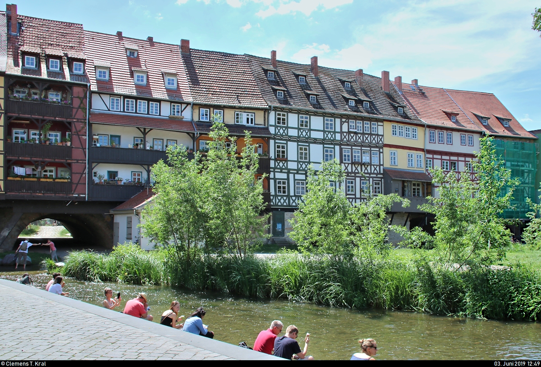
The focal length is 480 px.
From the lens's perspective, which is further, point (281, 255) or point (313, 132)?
point (313, 132)

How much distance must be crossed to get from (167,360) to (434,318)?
10665 millimetres

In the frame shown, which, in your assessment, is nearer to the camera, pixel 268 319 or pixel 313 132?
pixel 268 319

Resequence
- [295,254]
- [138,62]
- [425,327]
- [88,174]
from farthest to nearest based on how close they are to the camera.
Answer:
[138,62] > [88,174] > [295,254] > [425,327]

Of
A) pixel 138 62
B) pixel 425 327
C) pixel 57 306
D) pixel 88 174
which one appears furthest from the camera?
pixel 138 62

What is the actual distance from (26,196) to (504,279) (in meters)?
26.7

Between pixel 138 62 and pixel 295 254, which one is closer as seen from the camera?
pixel 295 254

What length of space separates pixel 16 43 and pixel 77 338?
3137 centimetres

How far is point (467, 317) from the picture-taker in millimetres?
14359

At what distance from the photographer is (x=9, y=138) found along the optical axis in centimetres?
2972

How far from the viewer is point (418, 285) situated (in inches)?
616

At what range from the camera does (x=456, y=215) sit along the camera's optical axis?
15.9m

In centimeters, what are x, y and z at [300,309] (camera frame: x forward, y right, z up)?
(1585, 97, -415)

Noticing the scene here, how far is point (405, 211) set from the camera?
4062 centimetres

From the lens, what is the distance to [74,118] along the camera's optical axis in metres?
31.5

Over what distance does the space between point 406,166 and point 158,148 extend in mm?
22278

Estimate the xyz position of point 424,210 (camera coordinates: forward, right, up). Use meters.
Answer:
(16.64, 5.31, -0.92)

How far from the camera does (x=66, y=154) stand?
31094mm

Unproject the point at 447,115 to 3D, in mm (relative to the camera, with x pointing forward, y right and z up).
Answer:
(47594, 17465, 6692)

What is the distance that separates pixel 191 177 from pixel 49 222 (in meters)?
67.6

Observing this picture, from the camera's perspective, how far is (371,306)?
53.1 feet

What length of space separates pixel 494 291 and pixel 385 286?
3.29 meters

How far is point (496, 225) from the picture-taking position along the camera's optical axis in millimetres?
15289
